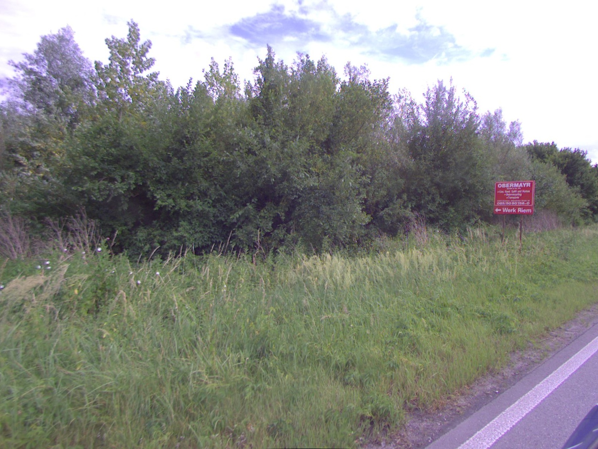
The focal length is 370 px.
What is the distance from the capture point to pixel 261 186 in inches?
456

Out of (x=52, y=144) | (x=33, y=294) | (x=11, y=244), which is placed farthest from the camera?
(x=52, y=144)

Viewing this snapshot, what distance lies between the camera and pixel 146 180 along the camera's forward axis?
10495 mm

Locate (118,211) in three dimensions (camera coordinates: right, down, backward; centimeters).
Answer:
(-522, -36, -1092)

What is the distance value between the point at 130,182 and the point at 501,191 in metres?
11.5

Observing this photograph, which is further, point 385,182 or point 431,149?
point 431,149

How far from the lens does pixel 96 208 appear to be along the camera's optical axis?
11.2 m

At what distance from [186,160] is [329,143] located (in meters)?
5.31

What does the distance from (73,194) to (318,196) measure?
7181 mm

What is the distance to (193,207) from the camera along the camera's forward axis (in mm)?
10508

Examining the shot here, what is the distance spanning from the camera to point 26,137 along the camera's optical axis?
40.5 feet

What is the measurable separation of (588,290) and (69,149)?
12.4 m

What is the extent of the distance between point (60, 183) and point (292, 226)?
6404mm

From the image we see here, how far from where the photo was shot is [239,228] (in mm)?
10418

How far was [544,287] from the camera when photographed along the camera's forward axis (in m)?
7.54

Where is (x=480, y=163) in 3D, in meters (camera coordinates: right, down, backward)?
(7.70, -2.48, -15.46)

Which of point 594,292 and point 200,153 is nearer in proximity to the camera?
point 594,292

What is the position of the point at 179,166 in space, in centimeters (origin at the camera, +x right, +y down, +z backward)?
(-332, -156, -1040)

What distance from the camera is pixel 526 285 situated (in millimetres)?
7467

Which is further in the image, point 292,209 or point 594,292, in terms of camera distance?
point 292,209

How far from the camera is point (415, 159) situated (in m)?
18.0

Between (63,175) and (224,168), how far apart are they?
423 centimetres

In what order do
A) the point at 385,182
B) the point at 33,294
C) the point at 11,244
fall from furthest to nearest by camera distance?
1. the point at 385,182
2. the point at 11,244
3. the point at 33,294
